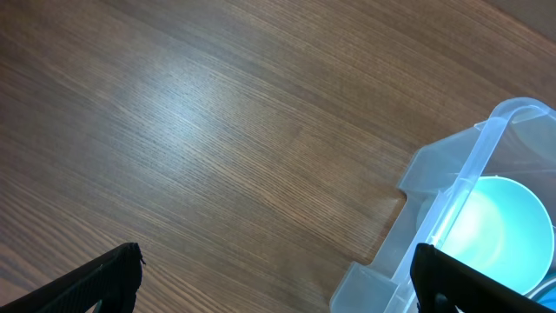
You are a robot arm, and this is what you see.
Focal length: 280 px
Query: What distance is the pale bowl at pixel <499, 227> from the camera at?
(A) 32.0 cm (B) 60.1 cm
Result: (A)
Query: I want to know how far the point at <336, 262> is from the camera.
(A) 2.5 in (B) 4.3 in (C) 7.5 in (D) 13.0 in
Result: (D)
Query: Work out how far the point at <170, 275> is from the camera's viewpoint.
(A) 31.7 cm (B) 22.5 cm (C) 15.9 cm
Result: (A)
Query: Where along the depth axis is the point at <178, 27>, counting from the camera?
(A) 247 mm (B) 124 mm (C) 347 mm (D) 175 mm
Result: (C)
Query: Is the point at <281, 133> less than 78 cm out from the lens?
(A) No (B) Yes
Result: (B)
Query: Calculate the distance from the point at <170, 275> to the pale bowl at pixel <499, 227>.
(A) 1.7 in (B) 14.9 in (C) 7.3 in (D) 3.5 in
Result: (B)
